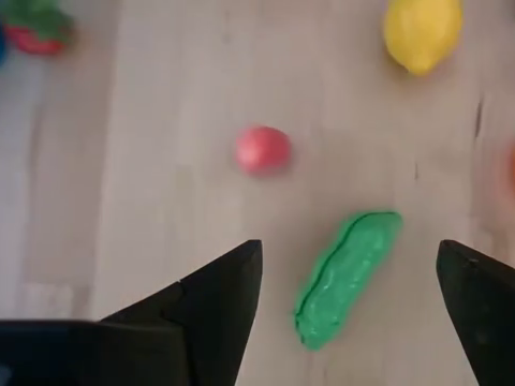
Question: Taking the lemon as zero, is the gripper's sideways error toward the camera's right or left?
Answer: left

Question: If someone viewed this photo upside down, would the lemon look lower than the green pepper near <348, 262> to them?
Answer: yes

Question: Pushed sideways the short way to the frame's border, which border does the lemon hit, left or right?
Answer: right

